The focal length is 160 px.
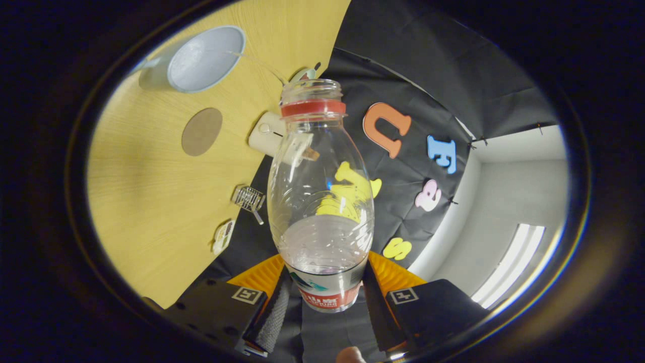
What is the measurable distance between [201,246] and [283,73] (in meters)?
0.627

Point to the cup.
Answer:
(204, 58)

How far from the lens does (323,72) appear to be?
589mm

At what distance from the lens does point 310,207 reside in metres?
0.083

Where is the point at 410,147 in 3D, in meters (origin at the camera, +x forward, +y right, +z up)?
(0.713, 0.413, 0.203)

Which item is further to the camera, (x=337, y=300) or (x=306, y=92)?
(x=337, y=300)

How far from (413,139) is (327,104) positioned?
31.05 inches

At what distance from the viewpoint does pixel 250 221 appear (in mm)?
742

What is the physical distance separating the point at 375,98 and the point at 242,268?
127.4cm

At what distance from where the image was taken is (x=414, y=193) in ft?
2.557

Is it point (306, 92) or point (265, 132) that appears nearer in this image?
point (306, 92)

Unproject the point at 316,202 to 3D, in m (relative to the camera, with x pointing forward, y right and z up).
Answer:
(0.082, -0.005, -0.011)

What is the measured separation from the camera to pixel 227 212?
1.574 ft

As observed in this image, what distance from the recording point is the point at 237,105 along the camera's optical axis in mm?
255

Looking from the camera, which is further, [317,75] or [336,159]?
[317,75]

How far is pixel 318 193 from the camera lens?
8.1cm

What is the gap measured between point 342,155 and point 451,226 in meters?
1.380

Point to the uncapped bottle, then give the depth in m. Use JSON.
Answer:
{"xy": [321, 201], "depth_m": 0.082}

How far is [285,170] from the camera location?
0.084 metres
